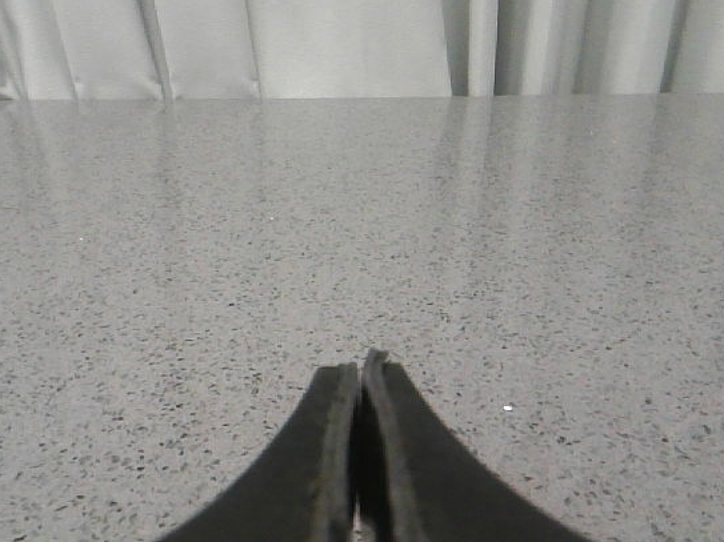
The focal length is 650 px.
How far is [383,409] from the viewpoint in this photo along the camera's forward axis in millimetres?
100

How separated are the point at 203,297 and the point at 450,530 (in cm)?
24.9

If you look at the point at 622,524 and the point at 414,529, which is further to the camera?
the point at 622,524

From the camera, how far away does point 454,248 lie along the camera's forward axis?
34.7cm

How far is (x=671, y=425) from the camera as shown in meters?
0.22

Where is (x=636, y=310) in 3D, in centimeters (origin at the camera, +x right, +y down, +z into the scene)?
(12.1, 1.7, 29.0)

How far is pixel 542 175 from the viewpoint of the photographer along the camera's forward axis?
45.2cm

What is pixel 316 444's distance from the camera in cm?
8.8

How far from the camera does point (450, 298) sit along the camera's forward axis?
30.0cm

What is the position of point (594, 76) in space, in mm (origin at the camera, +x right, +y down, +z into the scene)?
(247, -207, 697)

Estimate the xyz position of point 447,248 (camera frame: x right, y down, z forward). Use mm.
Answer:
(45, -12, 347)

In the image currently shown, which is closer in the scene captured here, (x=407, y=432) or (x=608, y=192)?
(x=407, y=432)

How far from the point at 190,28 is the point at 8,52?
181mm

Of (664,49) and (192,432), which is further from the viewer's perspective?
(664,49)

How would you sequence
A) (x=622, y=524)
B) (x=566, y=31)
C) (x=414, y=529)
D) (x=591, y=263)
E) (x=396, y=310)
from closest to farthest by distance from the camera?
(x=414, y=529), (x=622, y=524), (x=396, y=310), (x=591, y=263), (x=566, y=31)

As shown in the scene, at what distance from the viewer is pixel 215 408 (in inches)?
9.14

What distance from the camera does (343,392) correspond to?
0.350 ft

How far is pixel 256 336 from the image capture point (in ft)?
0.90

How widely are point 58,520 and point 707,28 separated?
2.414 ft

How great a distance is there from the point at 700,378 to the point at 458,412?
0.09m

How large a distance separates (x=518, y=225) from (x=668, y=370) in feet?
0.46

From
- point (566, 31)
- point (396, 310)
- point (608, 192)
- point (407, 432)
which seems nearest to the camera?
point (407, 432)

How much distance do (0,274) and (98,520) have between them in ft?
0.60
